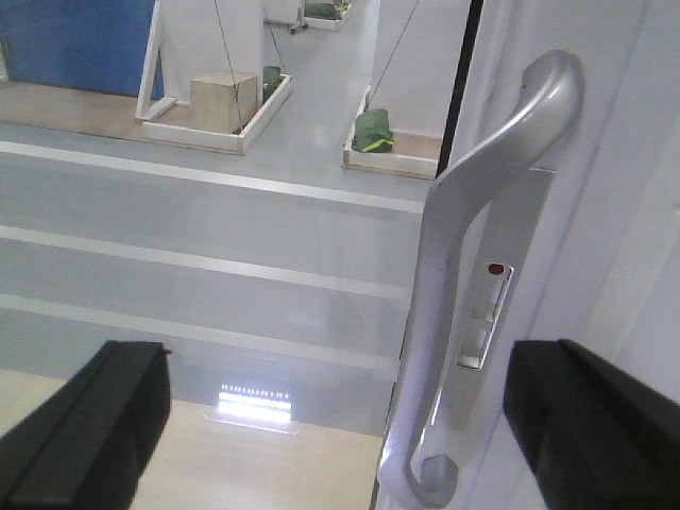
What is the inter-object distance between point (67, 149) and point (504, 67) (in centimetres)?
28.4

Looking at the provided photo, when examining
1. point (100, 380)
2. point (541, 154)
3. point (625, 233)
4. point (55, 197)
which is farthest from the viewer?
point (55, 197)

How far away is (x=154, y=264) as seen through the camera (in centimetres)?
36.7

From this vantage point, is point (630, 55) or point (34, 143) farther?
point (34, 143)

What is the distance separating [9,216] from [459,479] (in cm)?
38.5

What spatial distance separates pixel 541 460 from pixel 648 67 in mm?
223

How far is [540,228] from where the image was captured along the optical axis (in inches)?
11.91

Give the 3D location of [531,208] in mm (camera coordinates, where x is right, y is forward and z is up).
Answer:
(107, 297, 17)

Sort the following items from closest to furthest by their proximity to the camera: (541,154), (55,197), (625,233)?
(541,154)
(625,233)
(55,197)

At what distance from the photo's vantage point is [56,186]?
345mm

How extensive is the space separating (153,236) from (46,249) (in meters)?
0.09

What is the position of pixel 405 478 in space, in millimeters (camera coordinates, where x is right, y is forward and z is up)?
(43, 354, -161)

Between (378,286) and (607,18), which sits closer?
(607,18)

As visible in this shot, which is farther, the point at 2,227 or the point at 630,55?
the point at 2,227

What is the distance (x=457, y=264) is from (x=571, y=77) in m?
0.10

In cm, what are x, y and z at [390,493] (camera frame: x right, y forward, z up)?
(3.4, 36.5, -17.6)

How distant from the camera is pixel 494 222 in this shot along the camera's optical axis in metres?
0.30

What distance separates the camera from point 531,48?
0.26m

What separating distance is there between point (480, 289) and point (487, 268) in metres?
0.02

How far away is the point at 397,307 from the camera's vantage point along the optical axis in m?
0.36

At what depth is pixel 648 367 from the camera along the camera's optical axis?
0.34m

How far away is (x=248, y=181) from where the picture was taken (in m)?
0.34

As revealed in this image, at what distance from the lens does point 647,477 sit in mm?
78
